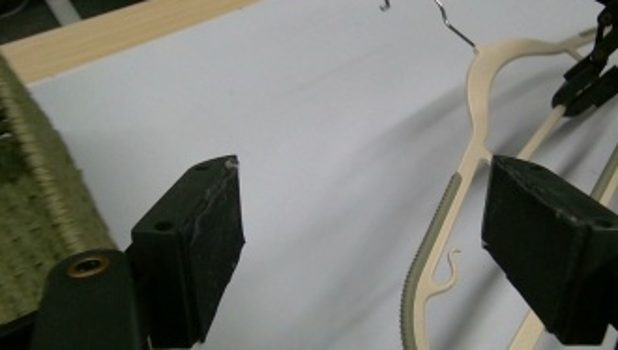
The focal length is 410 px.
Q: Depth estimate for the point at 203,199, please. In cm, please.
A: 8.6 cm
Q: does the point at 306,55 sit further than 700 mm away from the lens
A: no
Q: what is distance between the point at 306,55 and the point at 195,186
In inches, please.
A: 13.8 in
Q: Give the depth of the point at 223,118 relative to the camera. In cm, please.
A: 36.3 cm
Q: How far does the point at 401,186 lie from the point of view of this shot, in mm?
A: 325 mm
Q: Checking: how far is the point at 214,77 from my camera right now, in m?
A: 0.394 m
